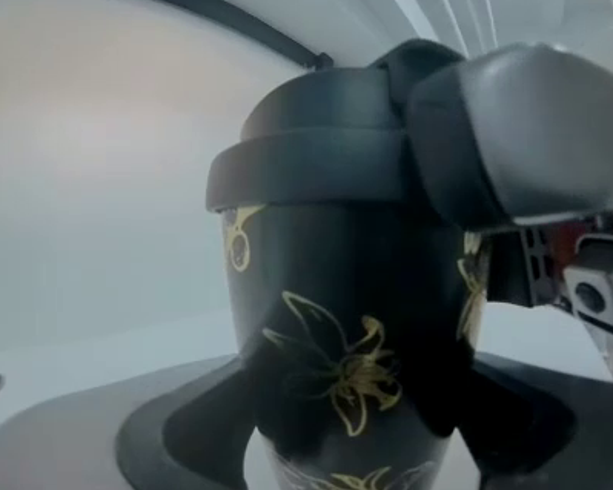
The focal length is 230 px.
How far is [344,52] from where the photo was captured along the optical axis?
3.272ft

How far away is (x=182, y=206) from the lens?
28.33 inches

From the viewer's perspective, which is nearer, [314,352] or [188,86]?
[314,352]

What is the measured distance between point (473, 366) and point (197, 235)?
808mm

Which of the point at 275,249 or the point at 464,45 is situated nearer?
the point at 275,249

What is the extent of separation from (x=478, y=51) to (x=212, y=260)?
1958 millimetres

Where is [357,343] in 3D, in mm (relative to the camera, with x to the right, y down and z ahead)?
(13, 28, 61)

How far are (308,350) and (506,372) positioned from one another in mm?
74

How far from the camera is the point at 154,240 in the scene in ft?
2.19

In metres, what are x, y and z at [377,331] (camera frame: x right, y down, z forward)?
(0.019, 0.024, 0.059)

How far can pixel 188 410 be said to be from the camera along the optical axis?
0.204ft

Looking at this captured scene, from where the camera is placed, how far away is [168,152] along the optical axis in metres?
0.68

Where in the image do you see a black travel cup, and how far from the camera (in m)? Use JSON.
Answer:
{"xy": [344, 307], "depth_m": 0.060}

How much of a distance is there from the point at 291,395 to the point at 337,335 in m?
0.03

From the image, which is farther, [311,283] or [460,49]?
[460,49]

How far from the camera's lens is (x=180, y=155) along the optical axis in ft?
2.32

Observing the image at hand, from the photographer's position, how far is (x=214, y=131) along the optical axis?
2.553 feet

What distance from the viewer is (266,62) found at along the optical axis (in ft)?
2.92
